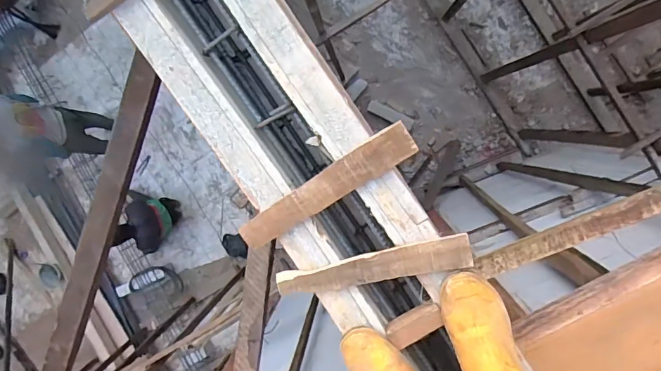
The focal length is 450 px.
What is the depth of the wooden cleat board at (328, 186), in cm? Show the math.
Edges: (246, 244), (409, 134)
Actual size ≈ 33.7 cm
Size in the image = √((409 - 246)² + (244 - 134)²) = 197 px
Depth = focal length × actual size / size in the image = 450 × 33.7 / 197 = 77.0 cm
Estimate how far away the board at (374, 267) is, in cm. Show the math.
Edges: (276, 282), (470, 249)
Actual size ≈ 34.3 cm
Size in the image = √((470 - 276)² + (282 - 249)²) = 197 px
Depth = focal length × actual size / size in the image = 450 × 34.3 / 197 = 78.4 cm
